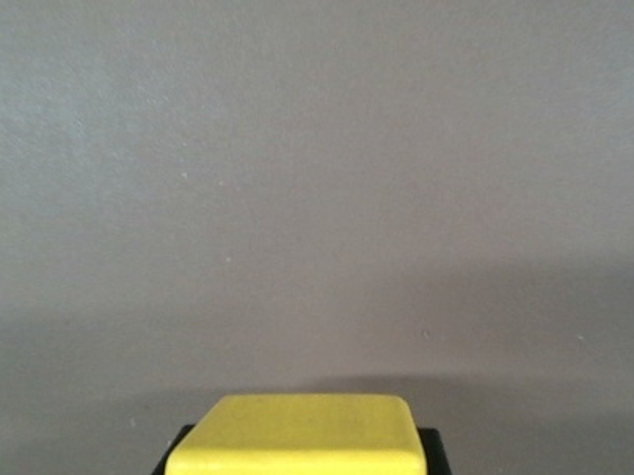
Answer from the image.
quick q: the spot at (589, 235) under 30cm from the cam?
Yes.
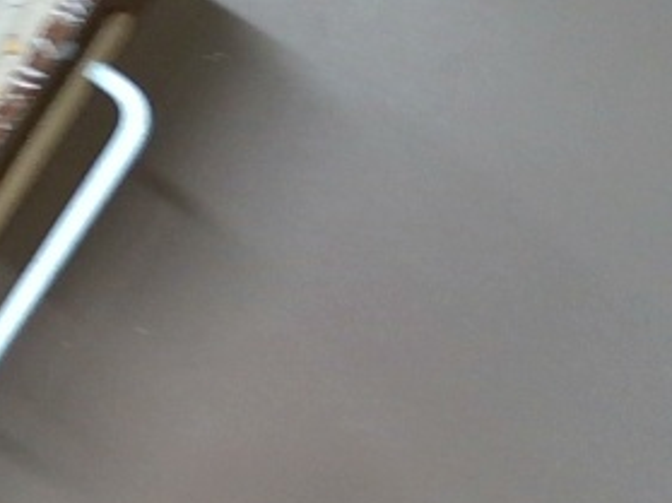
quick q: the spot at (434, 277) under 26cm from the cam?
No.
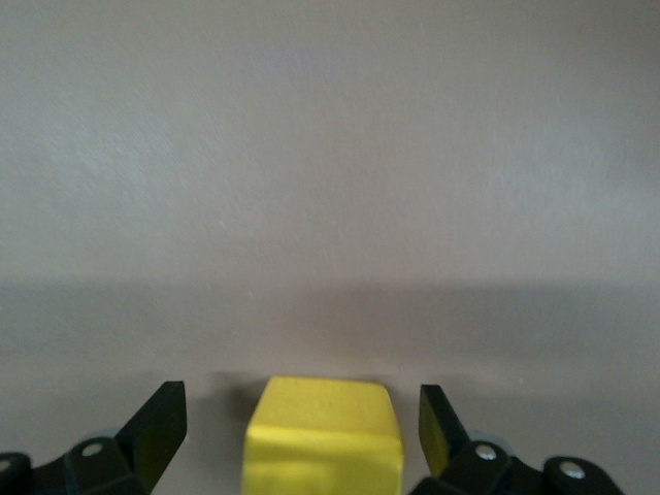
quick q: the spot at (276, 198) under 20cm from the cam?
Yes.
